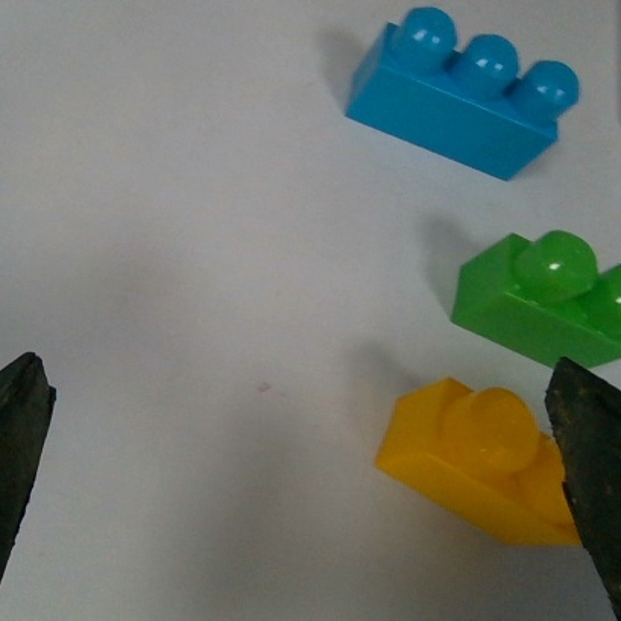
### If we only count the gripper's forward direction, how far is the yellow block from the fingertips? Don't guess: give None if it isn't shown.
5.4 cm more.

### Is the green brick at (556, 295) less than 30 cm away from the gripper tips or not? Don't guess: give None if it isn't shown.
Yep

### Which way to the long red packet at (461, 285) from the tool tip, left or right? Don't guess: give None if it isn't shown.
None

